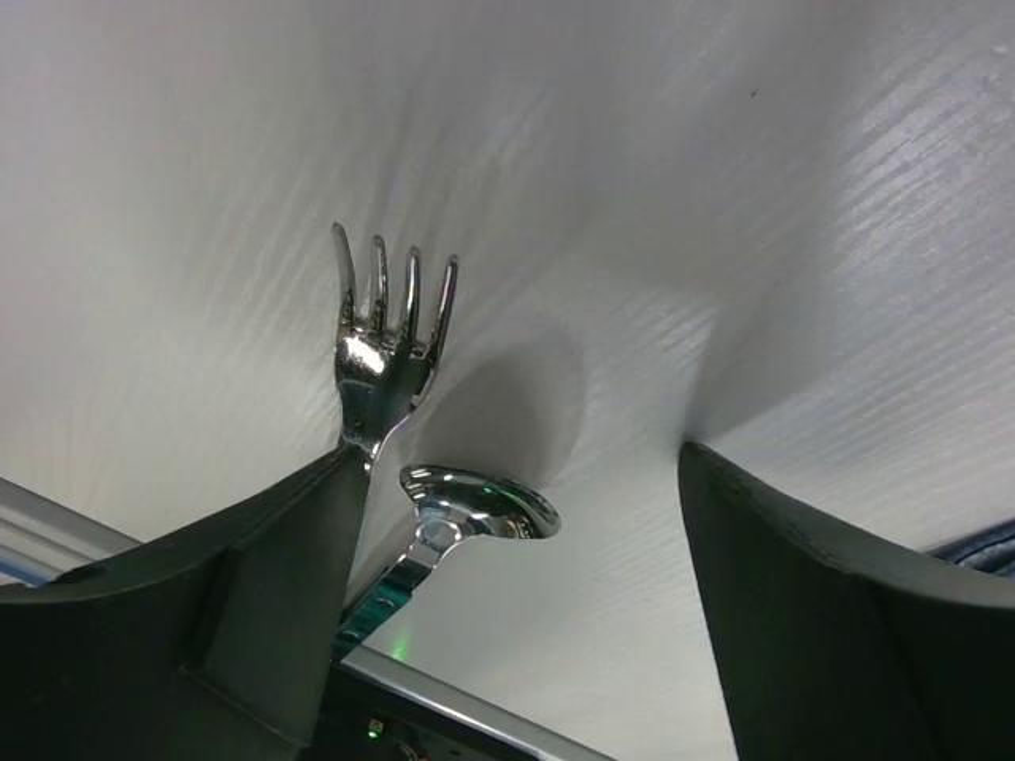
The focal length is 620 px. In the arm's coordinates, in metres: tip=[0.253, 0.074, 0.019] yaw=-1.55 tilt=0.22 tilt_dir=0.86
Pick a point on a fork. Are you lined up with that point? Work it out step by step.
Fork: pixel (381, 341)
Spot straight below the gripper: (525, 436)
Offset right in the image ≈ -0.031 m
Offset up in the image ≈ 0.029 m
Image right, in the arm's axes = (cos(yaw), sin(yaw)) = (cos(-1.55), sin(-1.55)) = (0.021, -1.000)
Image up, in the arm's axes = (-sin(yaw), cos(yaw)) = (1.000, 0.021)
Move = offset right × image right + offset up × image up = -0.031 × (0.021, -1.000) + 0.029 × (1.000, 0.021) = (0.028, 0.032) m
Goal = tip + move = (0.253, 0.074) + (0.028, 0.032) = (0.281, 0.106) m
Length of the move = √(0.028² + 0.032²) = 0.043 m
Lined up (within 0.02 m)? 0.043 ≥ 0.02, so no
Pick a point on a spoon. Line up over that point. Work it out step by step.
Spoon: pixel (479, 508)
Spot straight below the gripper: (525, 436)
Offset right in the image ≈ -0.011 m
Offset up in the image ≈ -0.021 m
Image right, in the arm's axes = (cos(yaw), sin(yaw)) = (cos(-1.55), sin(-1.55)) = (0.021, -1.000)
Image up, in the arm's axes = (-sin(yaw), cos(yaw)) = (1.000, 0.021)
Move = offset right × image right + offset up × image up = -0.011 × (0.021, -1.000) + (-0.021) × (1.000, 0.021) = (-0.021, 0.011) m
Goal = tip + move = (0.253, 0.074) + (-0.021, 0.011) = (0.232, 0.085) m
Length of the move = √((-0.021)² + 0.011²) = 0.024 m
Lined up to begin with (within 0.02 m)? 0.024 ≥ 0.02, so no
